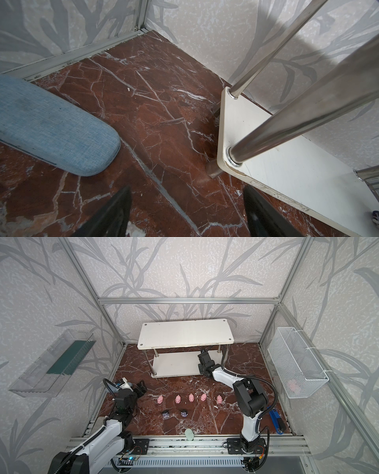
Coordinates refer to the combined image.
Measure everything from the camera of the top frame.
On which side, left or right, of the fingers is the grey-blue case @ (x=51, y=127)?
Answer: I'd say left.
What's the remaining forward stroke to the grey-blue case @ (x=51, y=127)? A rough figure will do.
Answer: 6 centimetres from the fingertips.
